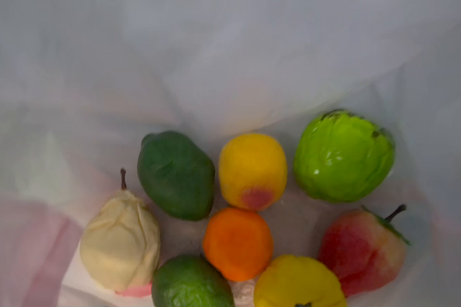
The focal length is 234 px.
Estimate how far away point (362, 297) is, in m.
0.218
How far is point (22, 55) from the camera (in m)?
0.314
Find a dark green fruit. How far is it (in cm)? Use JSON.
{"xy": [175, 175], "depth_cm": 20.3}
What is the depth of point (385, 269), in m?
0.188
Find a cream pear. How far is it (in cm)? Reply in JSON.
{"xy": [119, 241], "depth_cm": 19.6}
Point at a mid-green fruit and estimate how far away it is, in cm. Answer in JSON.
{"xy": [192, 291], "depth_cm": 19.2}
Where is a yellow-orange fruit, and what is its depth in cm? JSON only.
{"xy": [253, 170], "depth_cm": 19.5}
